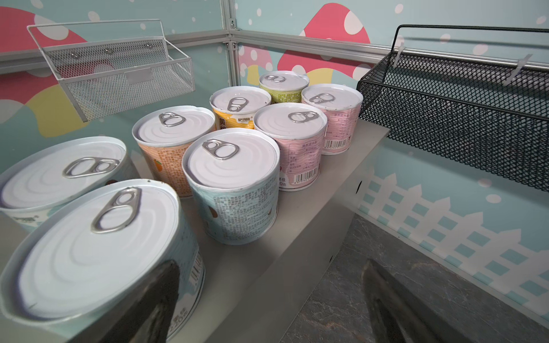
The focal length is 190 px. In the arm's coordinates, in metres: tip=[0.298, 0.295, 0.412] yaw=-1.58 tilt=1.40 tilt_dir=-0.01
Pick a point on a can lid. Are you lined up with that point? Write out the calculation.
Can lid: at (288, 120)
Where the gripper would land, going straight down: (267, 273)
Error right in the picture ≈ 0.021 m
Error up in the picture ≈ 0.136 m
Picture right, in the arm's axes = (cos(yaw), sin(yaw)) = (cos(-1.58), sin(-1.58)) = (-0.009, -1.000)
Picture up, in the arm's axes = (-sin(yaw), cos(yaw)) = (1.000, -0.009)
Move = error right × picture right + error up × picture up = 0.021 × (-0.009, -1.000) + 0.136 × (1.000, -0.009) = (0.136, -0.022) m
Goal = tip + move = (0.298, 0.295) + (0.136, -0.022) = (0.434, 0.273) m
Length of the move = √(0.136² + (-0.022)²) = 0.138 m
Lined up (within 0.02 m)? 0.138 ≥ 0.02, so no
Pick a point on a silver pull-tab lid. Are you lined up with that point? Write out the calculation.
Silver pull-tab lid: at (126, 198)
Where the gripper would land, going straight down: (267, 273)
Error right in the picture ≈ -0.086 m
Error up in the picture ≈ 0.037 m
Picture right, in the arm's axes = (cos(yaw), sin(yaw)) = (cos(-1.58), sin(-1.58)) = (-0.009, -1.000)
Picture up, in the arm's axes = (-sin(yaw), cos(yaw)) = (1.000, -0.009)
Move = error right × picture right + error up × picture up = -0.086 × (-0.009, -1.000) + 0.037 × (1.000, -0.009) = (0.038, 0.086) m
Goal = tip + move = (0.298, 0.295) + (0.038, 0.086) = (0.336, 0.381) m
Length of the move = √(0.038² + 0.086²) = 0.094 m
Lined up (within 0.02 m)? 0.094 ≥ 0.02, so no
